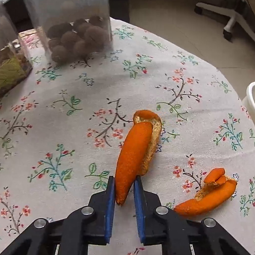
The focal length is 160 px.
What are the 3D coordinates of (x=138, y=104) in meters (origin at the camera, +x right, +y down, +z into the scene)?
(0.011, -0.025, 0.164)

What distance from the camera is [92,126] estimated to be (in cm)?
15.3

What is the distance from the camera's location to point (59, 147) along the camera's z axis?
0.470ft

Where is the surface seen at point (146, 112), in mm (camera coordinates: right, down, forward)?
(17, -14, 141)

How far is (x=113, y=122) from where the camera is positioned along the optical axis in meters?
0.155

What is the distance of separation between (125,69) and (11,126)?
0.507ft

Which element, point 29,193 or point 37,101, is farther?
point 37,101

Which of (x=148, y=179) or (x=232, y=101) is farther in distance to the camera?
(x=232, y=101)

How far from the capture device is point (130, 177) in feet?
0.364

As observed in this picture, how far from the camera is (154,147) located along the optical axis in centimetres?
13.1

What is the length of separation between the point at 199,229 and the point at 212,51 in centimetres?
80.5

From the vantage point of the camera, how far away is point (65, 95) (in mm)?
164

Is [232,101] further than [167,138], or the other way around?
[232,101]

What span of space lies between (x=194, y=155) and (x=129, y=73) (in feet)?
0.388

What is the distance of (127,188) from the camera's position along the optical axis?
110 millimetres

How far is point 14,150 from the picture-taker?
0.140 metres

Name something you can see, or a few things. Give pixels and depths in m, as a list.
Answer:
- flowered tablecloth (52, 117): 0.155 m
- long orange peel (131, 158): 0.114 m

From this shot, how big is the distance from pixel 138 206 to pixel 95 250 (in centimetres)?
7.8
